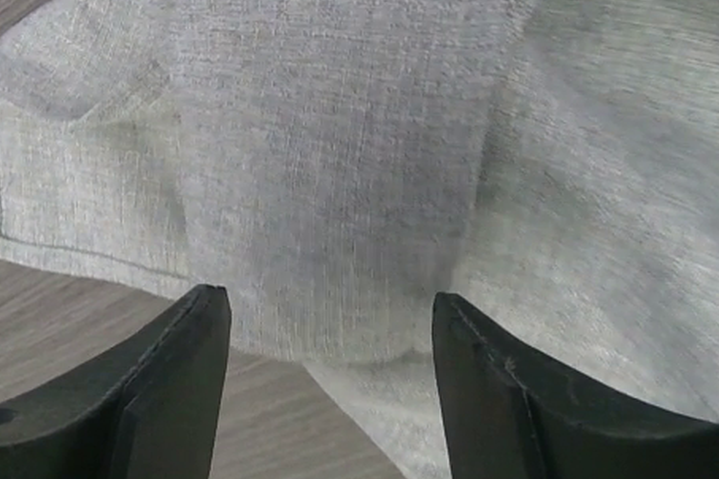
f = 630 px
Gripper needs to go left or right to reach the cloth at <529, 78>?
right
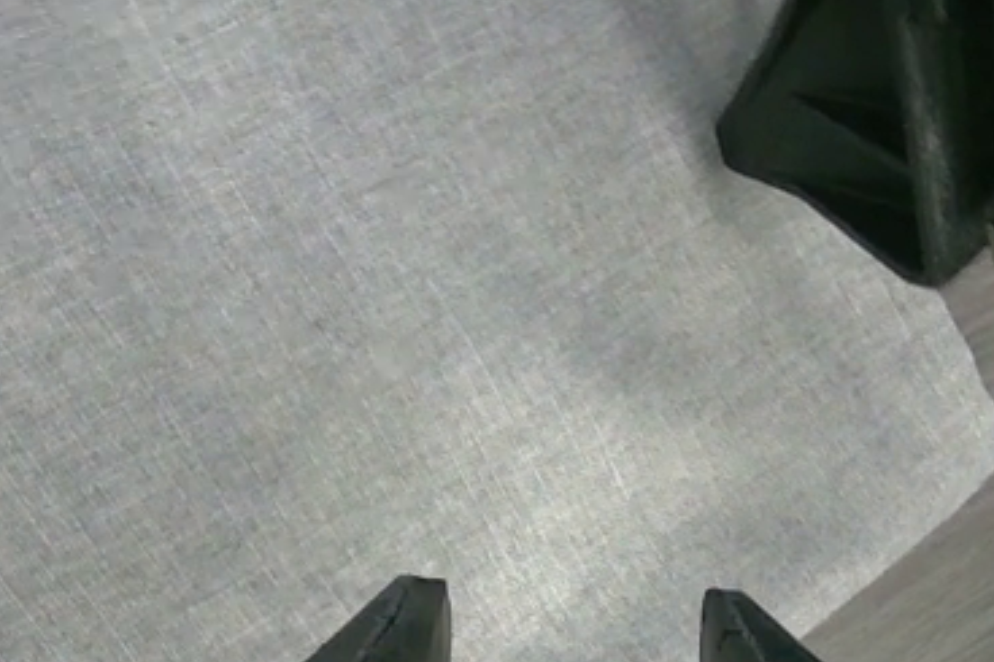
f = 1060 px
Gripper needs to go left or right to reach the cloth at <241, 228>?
left
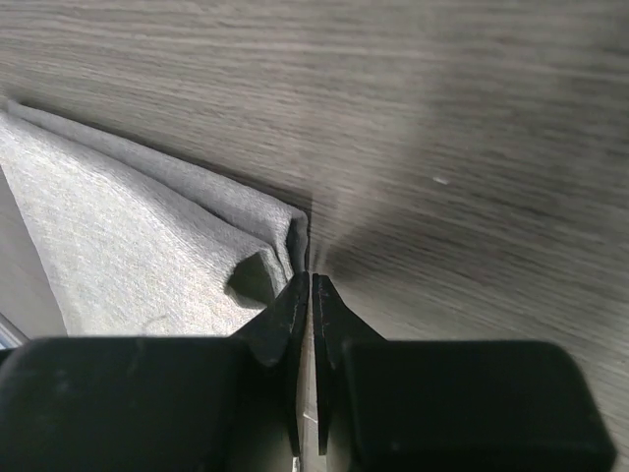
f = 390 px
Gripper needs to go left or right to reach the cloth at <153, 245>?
left
